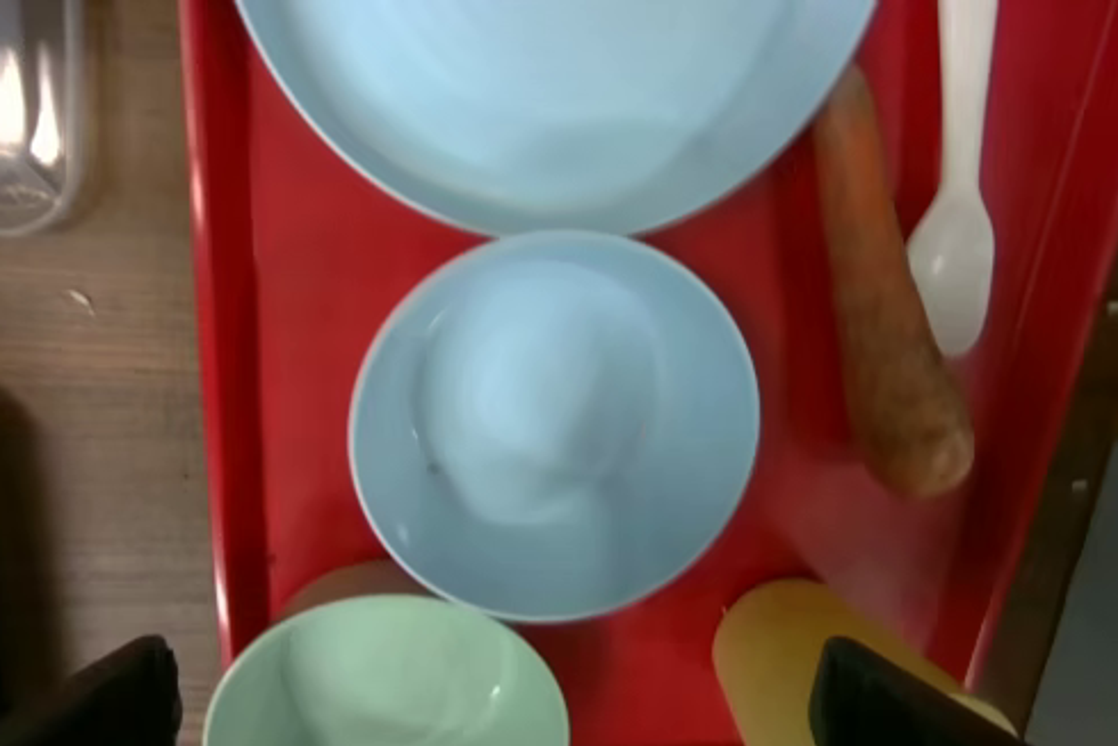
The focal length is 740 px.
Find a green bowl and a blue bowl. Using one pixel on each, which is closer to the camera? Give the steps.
Green bowl: at (389, 719), depth ≈ 29.1 cm
Blue bowl: at (557, 423), depth ≈ 25.8 cm
Depths: 25.8 < 29.1
Answer: blue bowl
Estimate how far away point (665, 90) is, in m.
0.228
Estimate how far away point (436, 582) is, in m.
0.224
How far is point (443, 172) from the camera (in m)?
0.225
